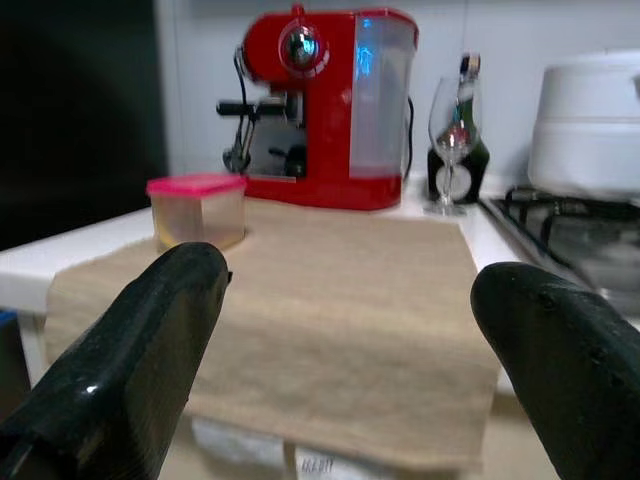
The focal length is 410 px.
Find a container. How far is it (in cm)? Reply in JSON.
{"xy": [197, 211], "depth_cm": 35.2}
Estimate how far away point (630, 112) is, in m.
0.460
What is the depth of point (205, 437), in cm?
30.3
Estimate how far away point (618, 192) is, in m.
0.480
